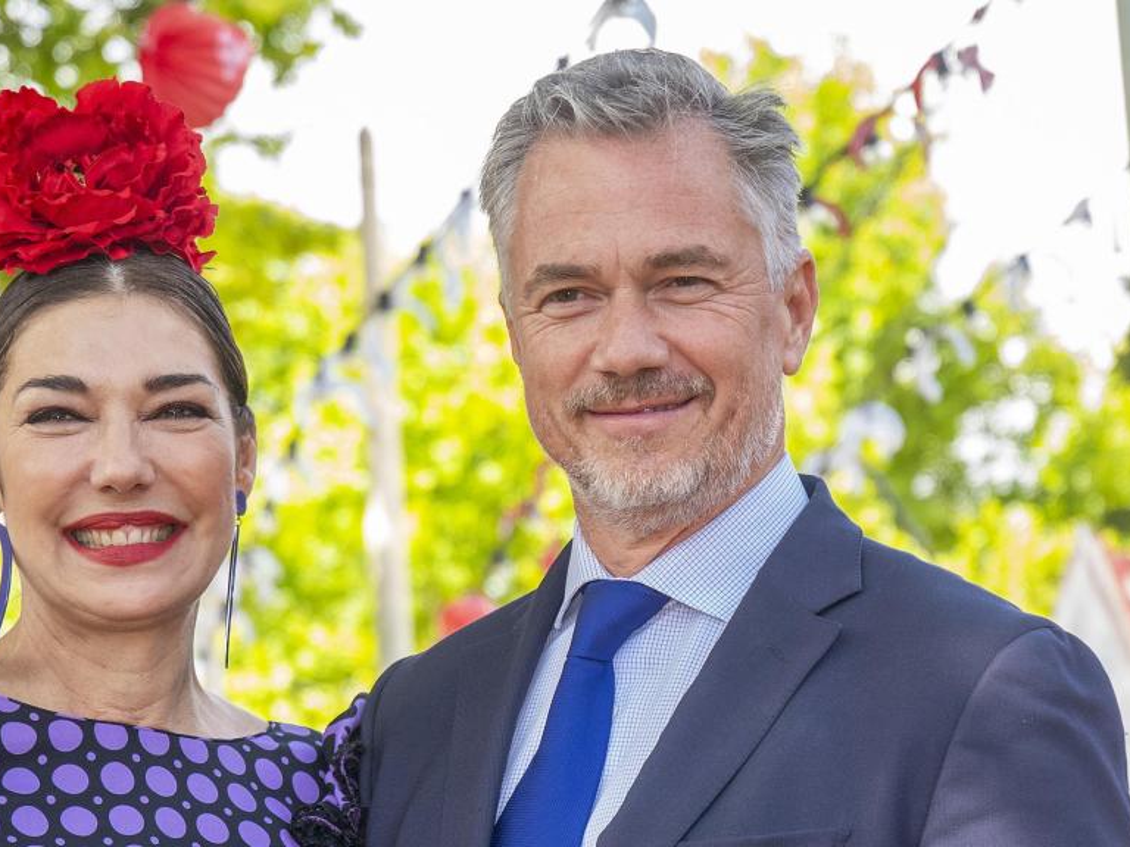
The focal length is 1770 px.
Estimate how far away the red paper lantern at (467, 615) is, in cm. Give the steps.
Opposite edges: (439, 635), (495, 605)
Actual span ~ 33.9 cm
Span in pixels = sqrt((495 - 439)**2 + (635 - 605)**2) = 64 px
Depth = focal length * actual span / span in pixels = 1770 * 33.9 / 64 = 937.5 cm
